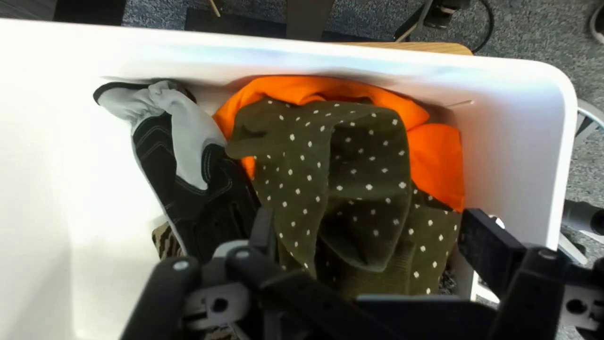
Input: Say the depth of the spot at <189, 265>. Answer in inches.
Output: Approx. 4.1 in
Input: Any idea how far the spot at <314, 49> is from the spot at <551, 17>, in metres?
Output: Approx. 1.176 m
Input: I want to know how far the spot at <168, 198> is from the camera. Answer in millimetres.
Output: Approx. 319 mm
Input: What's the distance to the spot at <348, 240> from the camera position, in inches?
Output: Approx. 9.7 in
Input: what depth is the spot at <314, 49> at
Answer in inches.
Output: Approx. 6.8 in
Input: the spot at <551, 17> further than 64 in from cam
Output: Nope
